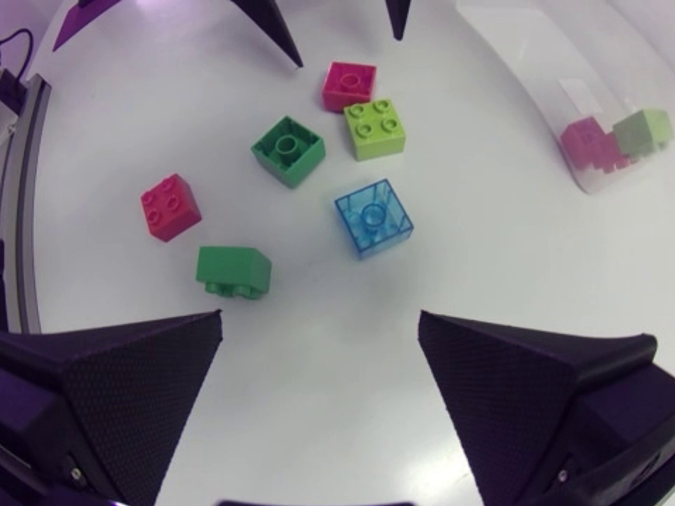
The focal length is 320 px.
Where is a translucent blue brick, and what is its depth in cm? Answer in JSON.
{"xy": [375, 219], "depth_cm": 16.6}
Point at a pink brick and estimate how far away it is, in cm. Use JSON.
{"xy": [347, 90], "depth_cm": 19.9}
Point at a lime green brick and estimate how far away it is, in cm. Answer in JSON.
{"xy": [372, 120], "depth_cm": 18.7}
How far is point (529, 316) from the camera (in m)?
0.160
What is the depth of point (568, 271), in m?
0.163
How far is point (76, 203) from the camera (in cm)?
22.3
